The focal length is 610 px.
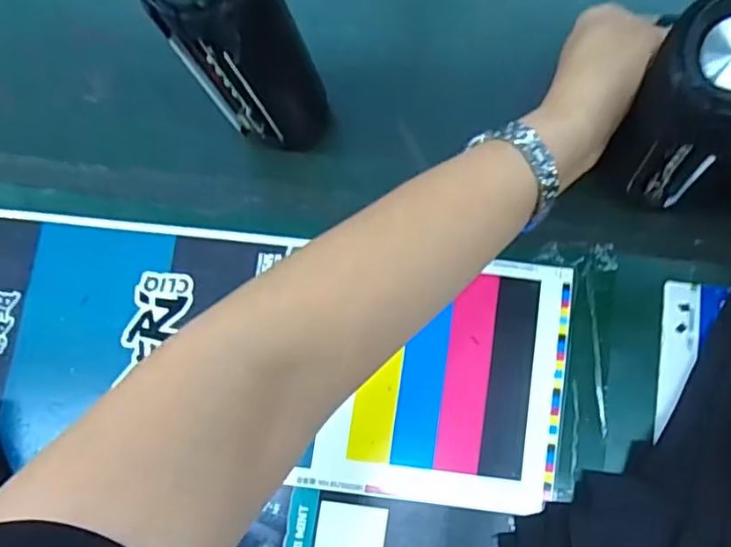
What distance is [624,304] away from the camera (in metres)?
0.368

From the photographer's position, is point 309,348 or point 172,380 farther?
point 309,348

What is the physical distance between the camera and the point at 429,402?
366 millimetres

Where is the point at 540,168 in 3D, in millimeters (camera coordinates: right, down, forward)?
(91, -53, 319)

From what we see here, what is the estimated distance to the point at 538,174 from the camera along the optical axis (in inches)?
12.58

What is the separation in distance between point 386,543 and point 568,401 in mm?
140

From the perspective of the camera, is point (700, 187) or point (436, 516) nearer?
point (436, 516)

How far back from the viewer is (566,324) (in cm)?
36.8

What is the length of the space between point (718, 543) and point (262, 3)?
1.226 ft

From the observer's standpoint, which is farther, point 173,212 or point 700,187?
point 173,212

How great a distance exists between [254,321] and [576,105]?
20.3 cm

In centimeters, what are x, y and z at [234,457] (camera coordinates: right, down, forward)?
(-4.8, 6.9, 22.7)

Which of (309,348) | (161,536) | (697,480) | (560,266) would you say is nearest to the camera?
(161,536)

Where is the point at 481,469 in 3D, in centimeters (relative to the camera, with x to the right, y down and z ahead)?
(7.0, 11.8, 34.9)

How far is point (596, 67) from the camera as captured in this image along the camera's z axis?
33.3 centimetres

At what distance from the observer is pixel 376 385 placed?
1.229 ft

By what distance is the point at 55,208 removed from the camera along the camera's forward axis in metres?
0.452

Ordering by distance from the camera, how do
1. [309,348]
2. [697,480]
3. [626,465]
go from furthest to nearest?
[626,465] > [697,480] > [309,348]

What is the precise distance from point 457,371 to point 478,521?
91 mm

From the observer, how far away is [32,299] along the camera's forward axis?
1.429ft

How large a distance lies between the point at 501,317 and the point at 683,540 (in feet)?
0.542

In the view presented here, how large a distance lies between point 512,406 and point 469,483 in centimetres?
5.3

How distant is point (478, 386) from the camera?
14.36 inches
